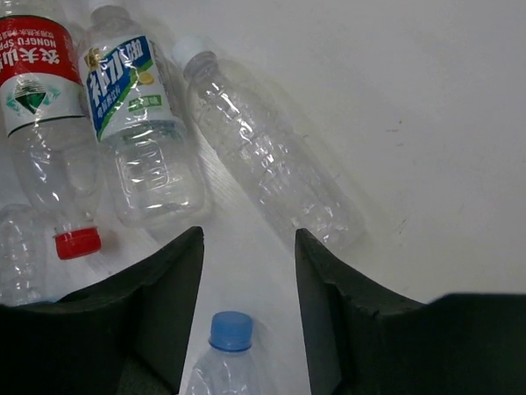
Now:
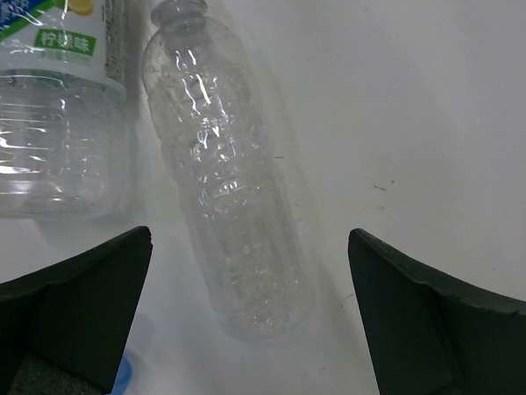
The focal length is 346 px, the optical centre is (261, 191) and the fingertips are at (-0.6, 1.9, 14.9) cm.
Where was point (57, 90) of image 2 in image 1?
[148, 134]
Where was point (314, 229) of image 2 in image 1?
[350, 179]
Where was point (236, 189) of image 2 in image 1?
[280, 170]
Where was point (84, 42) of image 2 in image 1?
[155, 99]
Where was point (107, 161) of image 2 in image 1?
[190, 178]
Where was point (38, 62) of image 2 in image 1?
[133, 120]
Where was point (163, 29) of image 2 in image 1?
[193, 80]
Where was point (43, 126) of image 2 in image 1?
[148, 162]
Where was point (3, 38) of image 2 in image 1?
[111, 114]
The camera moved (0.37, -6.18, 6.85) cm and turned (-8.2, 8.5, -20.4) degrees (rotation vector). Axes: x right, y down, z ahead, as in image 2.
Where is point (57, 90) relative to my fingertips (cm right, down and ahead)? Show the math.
Match in image 1: (148, 134)
Lens distortion: small
Without the rotation = (148, 134) rotated by (8.2, -8.5, 20.4) degrees = (122, 28)
Parallax in x = 122 - 57 = 65 px
Pixels from centre = 122 - 261 = -139 px
Depth = (focal length * move right - pixels from centre * move ahead) / parallax = (346 * 0.37 - (-139) * 6.85) / 65 = (128.02 - (-952.15)) / 65 = 1080.17 / 65 = 16.6 cm
Right of the camera = (x - centre x) * depth / focal length = (57 - 261) * 16.6 / 346 = -9.8 cm
Down from the camera = (y - centre y) * depth / focal length = (90 - 191) * 16.6 / 346 = -4.8 cm
From the fingertips = (right, down, depth) - fingertips = (-9.8, -4.8, 16.6) - (-0.6, 1.9, 14.9) = (-9.2, -6.7, 1.7) cm
Between the fingers? no
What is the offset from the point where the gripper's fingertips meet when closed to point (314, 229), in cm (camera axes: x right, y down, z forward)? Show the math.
Match in image 1: (350, 179)
Lens distortion: small
Without the rotation = (350, 179) rotated by (8.2, -8.5, 20.4) degrees = (306, 153)
Parallax in y = 153 - 229 = -76 px
Pixels from centre = 153 - 191 = -38 px
Depth = (focal length * move down - pixels from centre * move ahead) / parallax = (346 * (-6.18) - (-38) * 6.85) / (-76) = (-2138.28 - (-260.3)) / (-76) = -1877.98 / (-76) = 24.7 cm
Right of the camera = (x - centre x) * depth / focal length = (314 - 261) * 24.7 / 346 = 3.8 cm
Down from the camera = (y - centre y) * depth / focal length = (229 - 191) * 24.7 / 346 = 2.7 cm
From the fingertips = (right, down, depth) - fingertips = (3.8, 2.7, 24.7) - (-0.6, 1.9, 14.9) = (4.4, 0.8, 9.8) cm
Between the fingers? no
